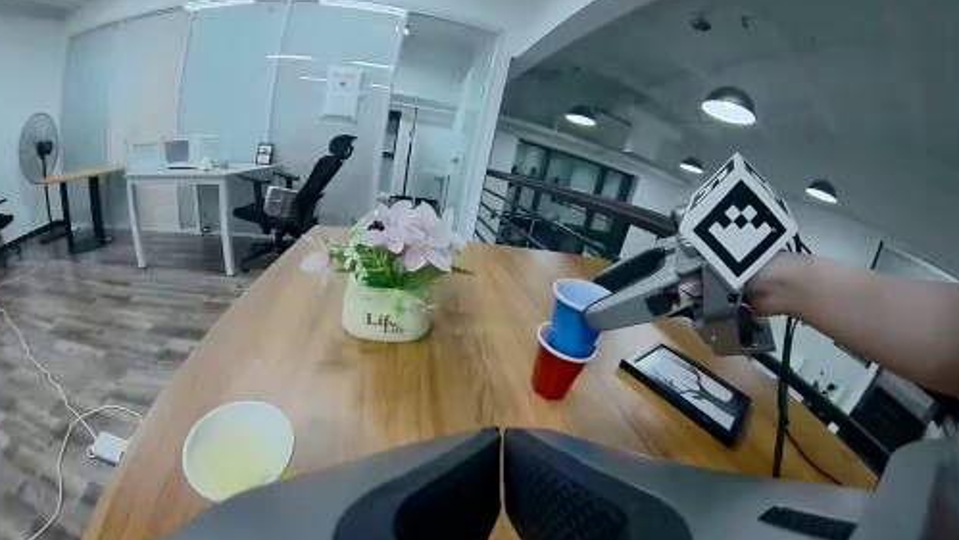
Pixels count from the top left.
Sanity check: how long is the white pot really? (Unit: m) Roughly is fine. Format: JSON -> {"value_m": 0.12}
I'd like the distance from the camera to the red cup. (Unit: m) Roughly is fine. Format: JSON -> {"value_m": 0.33}
